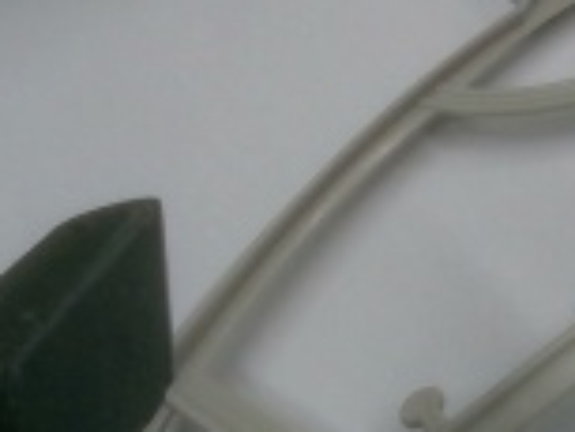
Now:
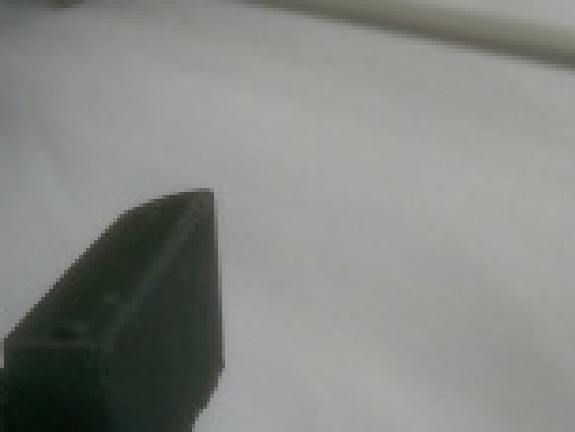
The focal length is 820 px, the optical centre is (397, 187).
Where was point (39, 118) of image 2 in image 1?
out of view
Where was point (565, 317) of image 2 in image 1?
[524, 182]
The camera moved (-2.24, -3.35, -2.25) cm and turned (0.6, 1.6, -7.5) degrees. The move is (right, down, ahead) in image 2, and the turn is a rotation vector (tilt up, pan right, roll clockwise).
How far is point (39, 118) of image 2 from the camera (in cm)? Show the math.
In image 1: out of view, so can't triangulate
Estimated depth: about 30.2 cm
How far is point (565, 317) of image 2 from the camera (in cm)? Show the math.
In image 1: (524, 182)
Lens distortion: small
Without the rotation = (524, 182) rotated by (-0.6, -1.6, 7.5) degrees = (500, 206)
Shift in y = 206 - 317 = -111 px
Pixels from centre = 206 - 187 = 19 px
Depth = (focal length * move down - pixels from centre * move ahead) / shift = (820 * (-3.35) - 19 * (-2.25)) / (-111) = (-2747 - (-42.75)) / (-111) = -2704.25 / (-111) = 24.4 cm
